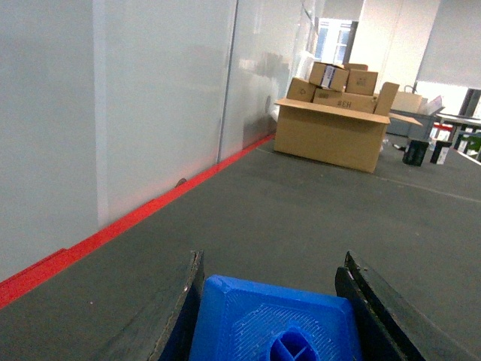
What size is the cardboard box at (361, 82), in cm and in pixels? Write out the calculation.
Physical span ~ 11.6 cm
Edge pixels: (347, 80), (375, 84)
Span in pixels = sqrt((375 - 347)**2 + (84 - 80)**2) = 28 px
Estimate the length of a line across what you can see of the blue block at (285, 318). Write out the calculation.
Physical span ~ 4.0 cm
Edge pixels: (198, 318), (353, 318)
Span in pixels = 353 - 198 = 155 px
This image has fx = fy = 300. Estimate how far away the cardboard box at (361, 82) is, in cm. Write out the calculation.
Distance from the camera = focal length * physical span / span in pixels = 300 * 11.6 / 28 = 124.3 cm
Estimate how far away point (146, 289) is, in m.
0.472
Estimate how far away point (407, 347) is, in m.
0.062
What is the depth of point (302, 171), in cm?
121.2
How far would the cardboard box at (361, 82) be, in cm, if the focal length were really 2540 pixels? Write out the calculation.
Distance from the camera = focal length * physical span / span in pixels = 2540 * 11.6 / 28 = 1052.3 cm
